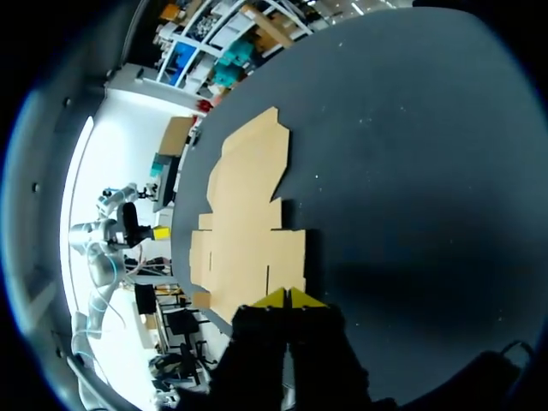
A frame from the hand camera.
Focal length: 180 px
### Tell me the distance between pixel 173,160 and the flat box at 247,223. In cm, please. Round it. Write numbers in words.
One hundred twenty-six centimetres

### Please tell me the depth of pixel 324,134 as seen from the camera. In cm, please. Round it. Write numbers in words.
Twenty centimetres

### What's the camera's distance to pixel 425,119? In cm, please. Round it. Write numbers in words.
Twelve centimetres

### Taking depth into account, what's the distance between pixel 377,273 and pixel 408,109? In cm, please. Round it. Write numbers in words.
Seventeen centimetres

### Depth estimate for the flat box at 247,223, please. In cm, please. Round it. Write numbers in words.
Twenty-eight centimetres

